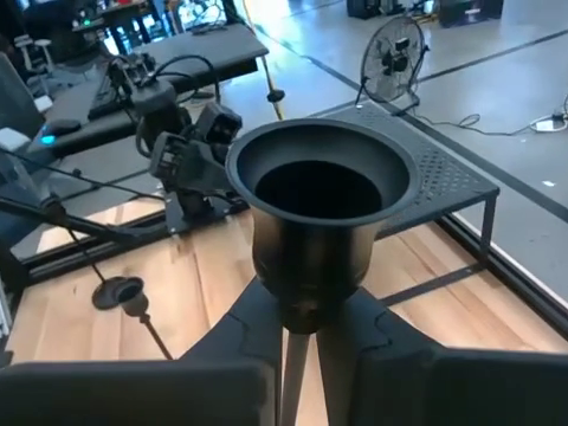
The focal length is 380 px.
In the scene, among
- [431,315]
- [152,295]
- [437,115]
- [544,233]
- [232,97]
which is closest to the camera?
[431,315]

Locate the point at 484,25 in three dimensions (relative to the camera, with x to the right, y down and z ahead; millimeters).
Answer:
(1902, -1786, 3778)

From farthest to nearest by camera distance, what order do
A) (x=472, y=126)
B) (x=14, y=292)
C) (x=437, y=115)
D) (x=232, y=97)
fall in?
(x=232, y=97) > (x=437, y=115) > (x=472, y=126) > (x=14, y=292)

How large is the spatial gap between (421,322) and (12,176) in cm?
210.1

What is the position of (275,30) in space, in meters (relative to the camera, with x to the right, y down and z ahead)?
(-0.126, -2.416, 5.074)

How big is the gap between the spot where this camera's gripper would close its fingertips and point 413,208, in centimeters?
38.3

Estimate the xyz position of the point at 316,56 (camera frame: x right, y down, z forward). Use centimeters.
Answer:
(33.3, -164.1, 405.3)

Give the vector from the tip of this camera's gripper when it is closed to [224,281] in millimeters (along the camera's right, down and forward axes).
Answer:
(-100, 91, 506)

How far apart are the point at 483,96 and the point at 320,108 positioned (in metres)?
1.128

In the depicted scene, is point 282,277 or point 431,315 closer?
point 282,277

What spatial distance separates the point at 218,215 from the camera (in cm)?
73.3

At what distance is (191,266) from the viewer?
0.656 m

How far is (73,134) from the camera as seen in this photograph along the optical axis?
43.99 inches

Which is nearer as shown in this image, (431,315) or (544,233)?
(431,315)

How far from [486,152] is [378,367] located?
2.436 m

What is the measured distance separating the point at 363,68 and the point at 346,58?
1.284 metres

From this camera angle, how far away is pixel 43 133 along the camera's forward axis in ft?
3.744

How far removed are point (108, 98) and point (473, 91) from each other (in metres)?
2.503

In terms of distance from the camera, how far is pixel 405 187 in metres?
0.075

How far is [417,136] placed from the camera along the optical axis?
57.7 cm

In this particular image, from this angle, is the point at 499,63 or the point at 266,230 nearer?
the point at 266,230

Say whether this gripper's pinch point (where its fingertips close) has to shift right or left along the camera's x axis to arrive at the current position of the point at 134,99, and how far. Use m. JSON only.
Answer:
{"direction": "left", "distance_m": 0.206}

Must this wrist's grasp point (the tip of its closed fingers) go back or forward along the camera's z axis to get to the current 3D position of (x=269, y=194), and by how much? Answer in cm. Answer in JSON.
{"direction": "back", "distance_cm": 2.3}

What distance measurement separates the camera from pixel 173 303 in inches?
23.55

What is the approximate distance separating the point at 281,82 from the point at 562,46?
222.5cm

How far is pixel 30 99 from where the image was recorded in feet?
8.062

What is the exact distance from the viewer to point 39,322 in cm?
61.7
